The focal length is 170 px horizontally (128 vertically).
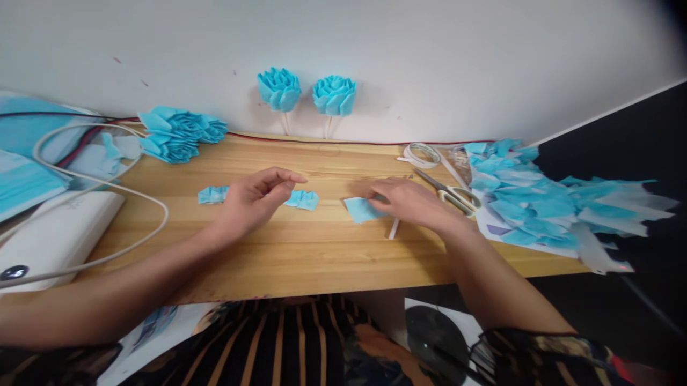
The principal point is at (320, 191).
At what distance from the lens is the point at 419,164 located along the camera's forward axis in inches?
15.53

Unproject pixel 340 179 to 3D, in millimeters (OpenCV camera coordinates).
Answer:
(40, -33, 343)

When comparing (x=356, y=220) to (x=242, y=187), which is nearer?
(x=242, y=187)

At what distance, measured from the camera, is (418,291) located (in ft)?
2.07

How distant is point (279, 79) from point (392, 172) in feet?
1.00

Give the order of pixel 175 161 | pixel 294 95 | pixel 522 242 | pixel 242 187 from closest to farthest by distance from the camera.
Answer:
pixel 242 187 → pixel 294 95 → pixel 175 161 → pixel 522 242

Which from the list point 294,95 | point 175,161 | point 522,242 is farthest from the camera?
point 522,242

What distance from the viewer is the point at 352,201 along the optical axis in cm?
30.6

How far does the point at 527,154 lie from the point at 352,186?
1.613 ft

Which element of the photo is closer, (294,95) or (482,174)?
(294,95)

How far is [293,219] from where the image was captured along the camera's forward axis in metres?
0.29

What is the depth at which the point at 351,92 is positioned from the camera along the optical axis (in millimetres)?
252

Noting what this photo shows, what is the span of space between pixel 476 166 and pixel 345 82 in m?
0.38

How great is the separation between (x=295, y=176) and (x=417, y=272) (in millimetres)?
268

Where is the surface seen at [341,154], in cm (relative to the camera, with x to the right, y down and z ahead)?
(4.6, -11.3, 38.1)

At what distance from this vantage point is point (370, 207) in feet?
1.01

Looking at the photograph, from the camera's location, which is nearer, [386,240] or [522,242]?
[386,240]

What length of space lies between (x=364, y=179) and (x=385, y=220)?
118mm

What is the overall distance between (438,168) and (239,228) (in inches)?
18.85

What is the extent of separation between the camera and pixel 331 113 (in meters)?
0.28

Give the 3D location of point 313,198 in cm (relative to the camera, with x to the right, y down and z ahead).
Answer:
(-1.4, 1.6, 29.8)

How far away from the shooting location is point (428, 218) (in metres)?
0.22

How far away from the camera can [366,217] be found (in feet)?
1.00
